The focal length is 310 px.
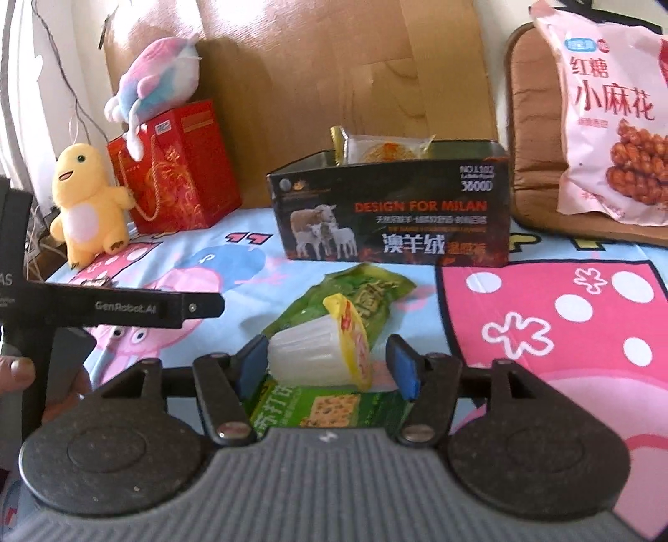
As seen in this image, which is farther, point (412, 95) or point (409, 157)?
point (412, 95)

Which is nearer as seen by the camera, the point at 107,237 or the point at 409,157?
the point at 409,157

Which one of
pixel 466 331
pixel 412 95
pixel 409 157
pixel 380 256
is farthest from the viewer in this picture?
pixel 412 95

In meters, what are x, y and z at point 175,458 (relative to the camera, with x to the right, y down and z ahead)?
(-0.029, 0.036, 0.045)

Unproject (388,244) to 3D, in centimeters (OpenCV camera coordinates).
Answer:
(4.6, -1.8, 23.7)

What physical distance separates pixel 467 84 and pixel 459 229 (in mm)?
222

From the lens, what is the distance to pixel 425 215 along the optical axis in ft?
0.70

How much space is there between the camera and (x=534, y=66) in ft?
0.78

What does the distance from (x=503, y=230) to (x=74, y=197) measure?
57.1 centimetres

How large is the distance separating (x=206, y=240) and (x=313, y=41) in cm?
30.2

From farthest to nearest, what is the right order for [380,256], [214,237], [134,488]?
[214,237]
[380,256]
[134,488]

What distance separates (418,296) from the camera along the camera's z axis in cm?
19.9

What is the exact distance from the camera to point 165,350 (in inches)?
7.94

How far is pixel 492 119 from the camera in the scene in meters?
0.31

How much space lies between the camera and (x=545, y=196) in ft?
0.95

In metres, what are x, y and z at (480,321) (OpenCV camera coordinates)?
(0.089, 0.031, 0.165)

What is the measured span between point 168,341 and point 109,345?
65 mm

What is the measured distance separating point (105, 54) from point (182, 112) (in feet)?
1.41

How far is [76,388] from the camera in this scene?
0.14 meters

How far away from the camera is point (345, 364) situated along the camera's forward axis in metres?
0.12

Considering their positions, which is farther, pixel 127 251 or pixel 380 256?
pixel 127 251

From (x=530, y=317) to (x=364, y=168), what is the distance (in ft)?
0.49

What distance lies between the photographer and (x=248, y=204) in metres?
0.51
